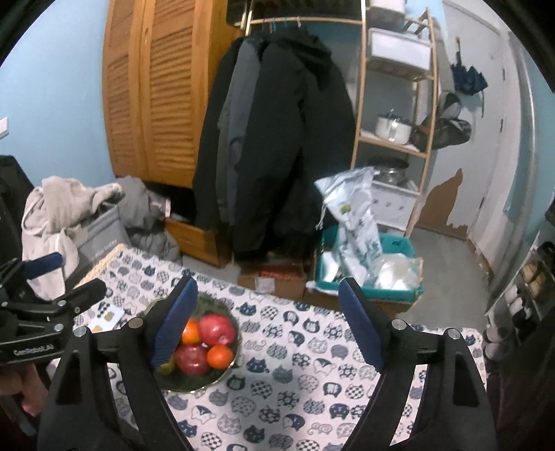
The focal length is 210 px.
farther item, the spot at 284,321 vs the spot at 223,210 - The spot at 223,210
the spot at 227,113 camera range - 577 mm
camera-to-spot at 406,313 distance - 840 mm
the spot at 257,322 depth estimate - 433 mm
farther target (the spot at 290,92, the spot at 324,221) - The spot at 324,221
